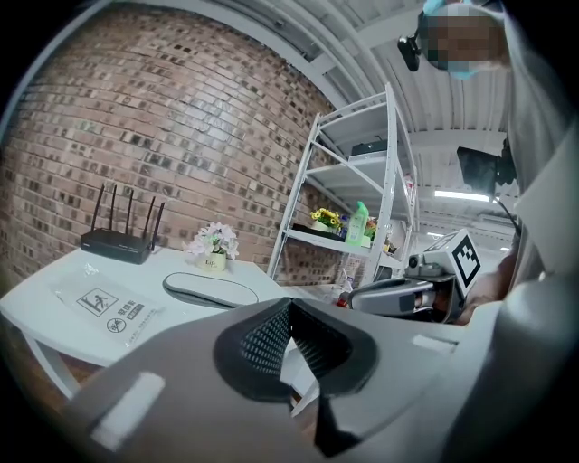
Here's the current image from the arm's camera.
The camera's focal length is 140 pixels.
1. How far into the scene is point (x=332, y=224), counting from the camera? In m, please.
0.821m
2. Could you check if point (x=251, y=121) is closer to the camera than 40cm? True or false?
false
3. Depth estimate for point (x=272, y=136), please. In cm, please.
77.6cm
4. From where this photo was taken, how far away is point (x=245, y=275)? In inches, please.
23.5in
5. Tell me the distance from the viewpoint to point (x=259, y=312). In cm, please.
8.4cm
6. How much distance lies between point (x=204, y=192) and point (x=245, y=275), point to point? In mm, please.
465mm
